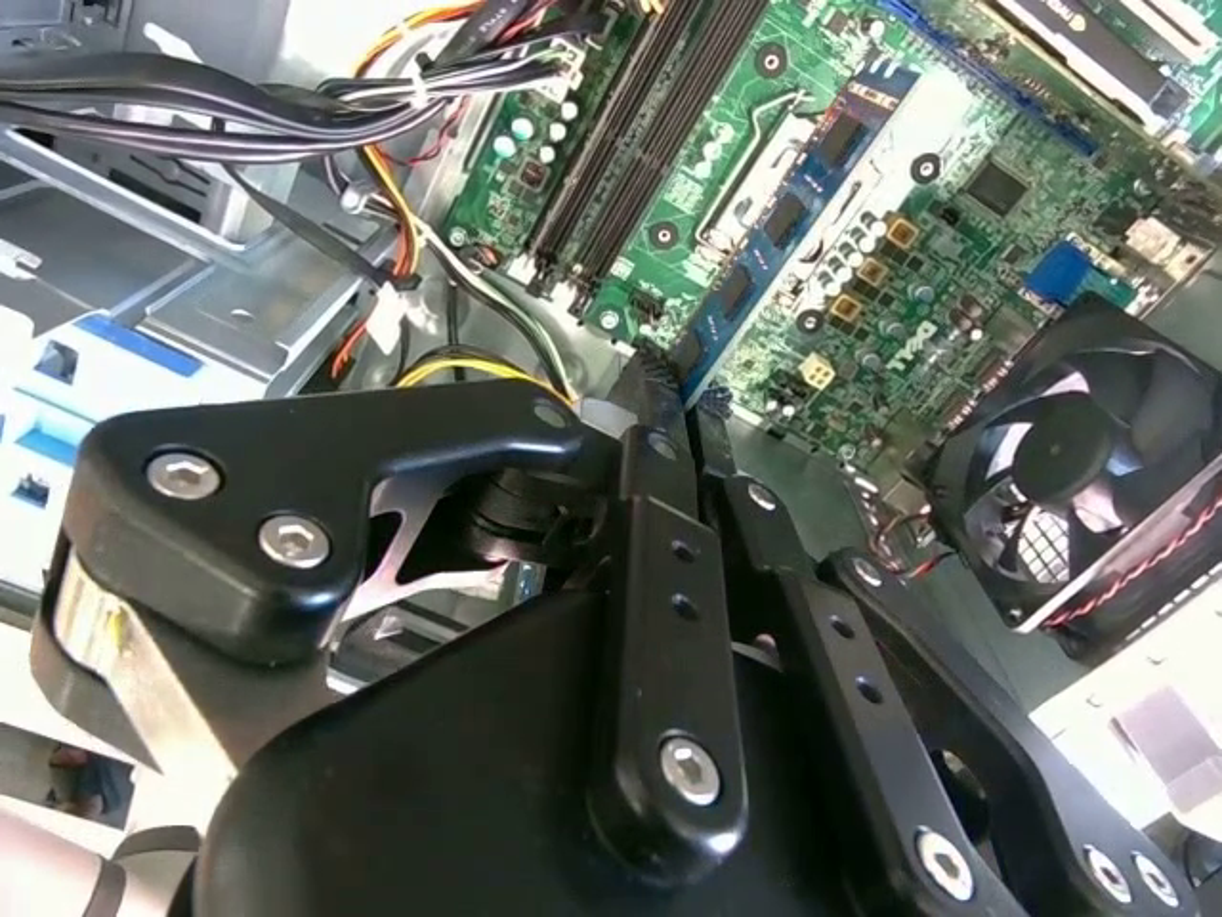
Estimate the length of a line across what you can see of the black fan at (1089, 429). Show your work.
Physical size ≈ 9.2 cm
Endpoints: (959, 548), (1178, 349)
Size in pixels = √((1178 - 959)² + (548 - 349)²) = 296 px
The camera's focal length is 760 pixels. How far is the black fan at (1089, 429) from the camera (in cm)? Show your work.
Distance from the camera = focal length · physical size / size in pixels = 760 · 9.2 / 296 = 23.6 cm
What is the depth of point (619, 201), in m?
0.300
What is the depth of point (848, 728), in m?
0.076
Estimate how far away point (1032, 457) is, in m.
0.258
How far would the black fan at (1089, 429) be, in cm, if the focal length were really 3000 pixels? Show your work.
Distance from the camera = focal length · physical size / size in pixels = 3000 · 9.2 / 296 = 93.2 cm
